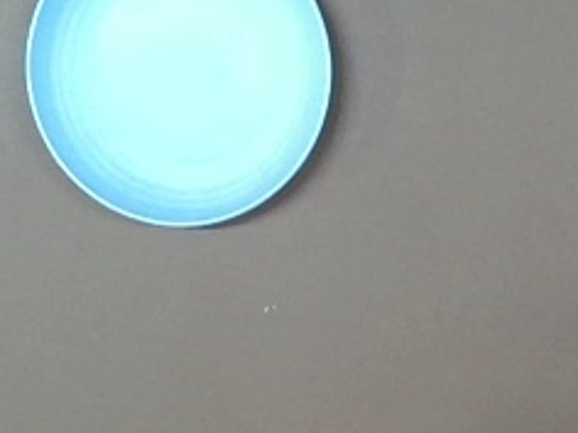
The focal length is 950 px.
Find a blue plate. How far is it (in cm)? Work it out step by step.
Position in the image: (177, 42)
Opposite edges: (28, 69), (329, 69)
Size in pixels = 329 - 28 = 301 px
Real size ≈ 19.7 cm
Depth = focal length · real size / size in pixels = 950 · 19.7 / 301 = 62.2 cm
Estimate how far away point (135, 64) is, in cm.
62.5
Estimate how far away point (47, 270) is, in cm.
65.6
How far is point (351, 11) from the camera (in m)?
0.62
